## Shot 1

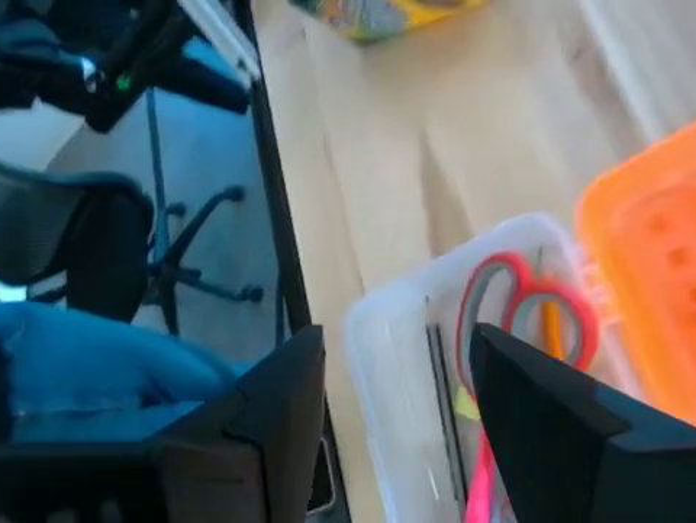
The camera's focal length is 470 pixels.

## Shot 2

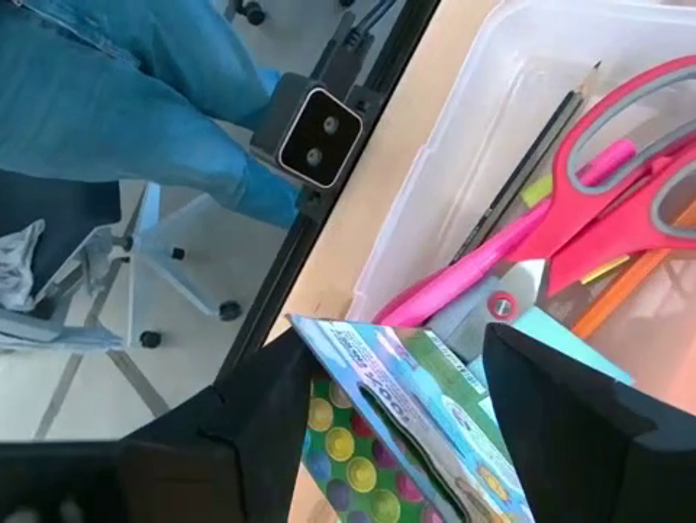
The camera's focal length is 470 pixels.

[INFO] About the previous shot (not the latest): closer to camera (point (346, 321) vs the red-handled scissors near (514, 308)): the red-handled scissors near (514, 308)
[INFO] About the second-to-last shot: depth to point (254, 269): 1650 mm
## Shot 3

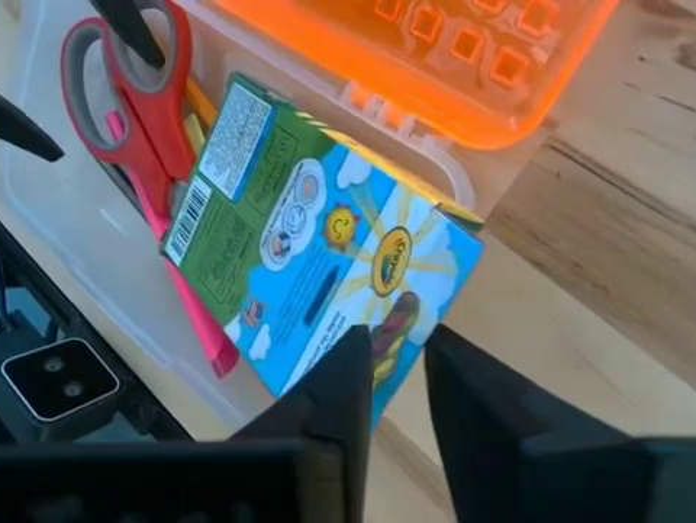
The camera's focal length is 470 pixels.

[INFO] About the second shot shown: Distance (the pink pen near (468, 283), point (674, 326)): 77 mm
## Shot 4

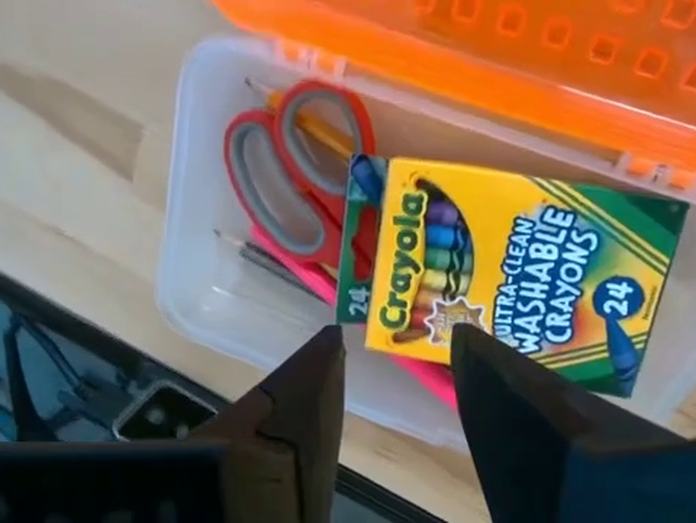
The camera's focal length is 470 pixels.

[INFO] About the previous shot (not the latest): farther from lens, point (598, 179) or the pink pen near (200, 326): the pink pen near (200, 326)
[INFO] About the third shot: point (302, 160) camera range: 134 mm
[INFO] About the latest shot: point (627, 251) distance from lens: 152 mm
